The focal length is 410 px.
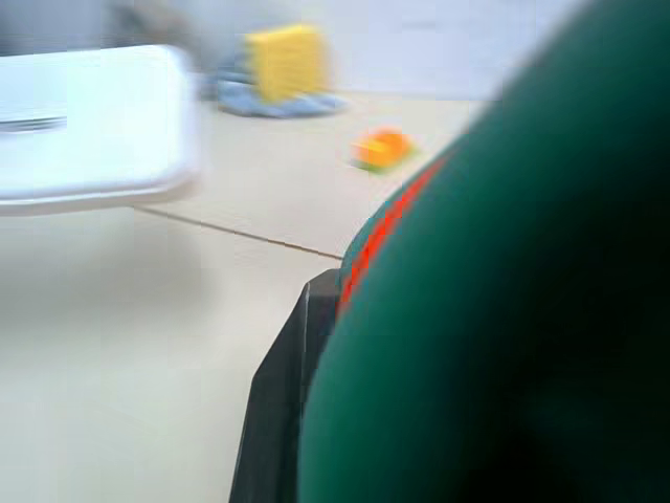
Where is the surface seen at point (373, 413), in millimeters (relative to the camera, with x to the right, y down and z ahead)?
(6, 22, 55)

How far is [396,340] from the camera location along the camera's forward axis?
2.38 inches

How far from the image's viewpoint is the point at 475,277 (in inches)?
2.76

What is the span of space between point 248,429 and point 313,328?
0.02 meters

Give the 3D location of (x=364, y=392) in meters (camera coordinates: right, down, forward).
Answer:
(0.005, 0.019, 0.055)

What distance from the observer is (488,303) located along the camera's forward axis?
6.9cm

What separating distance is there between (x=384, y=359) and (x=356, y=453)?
13 mm

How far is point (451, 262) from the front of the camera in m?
0.07

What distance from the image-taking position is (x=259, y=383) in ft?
0.18

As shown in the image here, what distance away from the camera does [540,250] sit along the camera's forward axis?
69 mm

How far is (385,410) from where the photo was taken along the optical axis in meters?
0.06

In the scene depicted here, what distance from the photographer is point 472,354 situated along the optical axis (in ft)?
0.22

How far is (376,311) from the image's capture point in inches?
2.41

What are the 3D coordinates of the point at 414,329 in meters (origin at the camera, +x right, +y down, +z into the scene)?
(0.013, 0.012, 0.063)
